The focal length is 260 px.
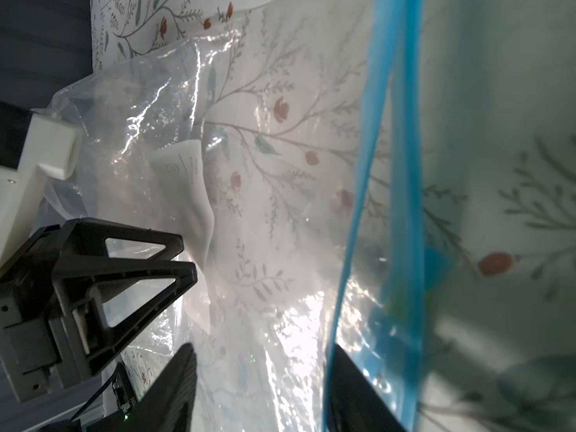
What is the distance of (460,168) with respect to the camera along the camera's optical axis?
85mm

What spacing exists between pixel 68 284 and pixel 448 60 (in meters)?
0.180

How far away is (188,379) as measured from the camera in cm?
8.4

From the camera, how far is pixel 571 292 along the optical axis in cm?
7.3

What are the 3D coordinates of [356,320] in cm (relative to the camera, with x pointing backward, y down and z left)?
(-11.6, 4.1, -2.8)

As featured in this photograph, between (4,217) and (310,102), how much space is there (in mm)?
168

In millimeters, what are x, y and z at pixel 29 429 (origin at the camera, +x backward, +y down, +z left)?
(-565, 467, 606)

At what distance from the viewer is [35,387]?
11.5 centimetres

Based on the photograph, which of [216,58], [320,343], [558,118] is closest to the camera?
[558,118]

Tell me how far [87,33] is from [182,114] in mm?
460

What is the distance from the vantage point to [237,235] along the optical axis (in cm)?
17.1

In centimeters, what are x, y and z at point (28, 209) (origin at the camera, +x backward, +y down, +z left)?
(-13.3, -0.4, 14.6)

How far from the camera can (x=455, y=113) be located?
8.4 cm

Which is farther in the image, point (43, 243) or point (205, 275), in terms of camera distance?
point (205, 275)

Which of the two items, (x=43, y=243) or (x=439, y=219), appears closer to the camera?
(x=439, y=219)

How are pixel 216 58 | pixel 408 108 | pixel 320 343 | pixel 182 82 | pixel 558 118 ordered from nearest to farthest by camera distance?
pixel 558 118 → pixel 408 108 → pixel 320 343 → pixel 216 58 → pixel 182 82

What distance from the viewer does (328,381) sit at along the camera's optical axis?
3.70 inches

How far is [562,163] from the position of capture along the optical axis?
0.071 metres

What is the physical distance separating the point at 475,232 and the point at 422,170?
2.3 centimetres

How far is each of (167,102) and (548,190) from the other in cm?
24.3

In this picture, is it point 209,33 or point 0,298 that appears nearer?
point 0,298

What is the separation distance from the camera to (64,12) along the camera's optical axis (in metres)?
0.424

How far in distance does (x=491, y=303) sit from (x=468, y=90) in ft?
0.193
